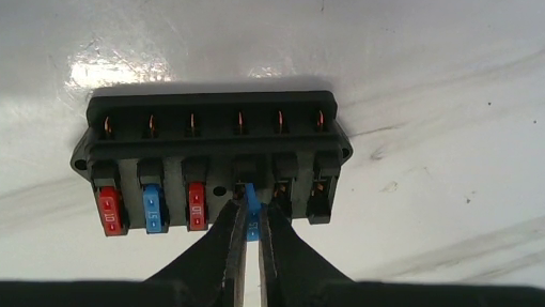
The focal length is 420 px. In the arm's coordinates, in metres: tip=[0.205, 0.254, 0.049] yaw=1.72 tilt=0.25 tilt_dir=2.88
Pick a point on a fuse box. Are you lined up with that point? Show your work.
Fuse box: at (164, 159)
Spot straight below the gripper: (244, 210)
Gap right in the picture ≈ -0.027 m
Gap up in the picture ≈ 0.015 m
Picture right, in the arm's axes = (cos(yaw), sin(yaw)) = (cos(1.72), sin(1.72)) = (-0.149, 0.989)
Picture up, in the arm's axes = (-sin(yaw), cos(yaw)) = (-0.989, -0.149)
Move = gap right × picture right + gap up × picture up = -0.027 × (-0.149, 0.989) + 0.015 × (-0.989, -0.149) = (-0.011, -0.029) m
Target = tip + move = (0.205, 0.254) + (-0.011, -0.029) = (0.194, 0.225) m
Length of the move = √((-0.011)² + (-0.029)²) = 0.031 m
Lined up (within 0.02 m)? 0.031 ≥ 0.02, so no
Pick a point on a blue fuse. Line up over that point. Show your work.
Blue fuse: at (152, 192)
Spot straight below the gripper: (244, 210)
Gap right in the picture ≈ -0.032 m
Gap up in the picture ≈ 0.009 m
Picture right, in the arm's axes = (cos(yaw), sin(yaw)) = (cos(1.72), sin(1.72)) = (-0.149, 0.989)
Picture up, in the arm's axes = (-sin(yaw), cos(yaw)) = (-0.989, -0.149)
Move = gap right × picture right + gap up × picture up = -0.032 × (-0.149, 0.989) + 0.009 × (-0.989, -0.149) = (-0.004, -0.033) m
Target = tip + move = (0.205, 0.254) + (-0.004, -0.033) = (0.201, 0.221) m
Length of the move = √((-0.004)² + (-0.033)²) = 0.033 m
Lined up to begin with (within 0.02 m)? 0.033 ≥ 0.02, so no
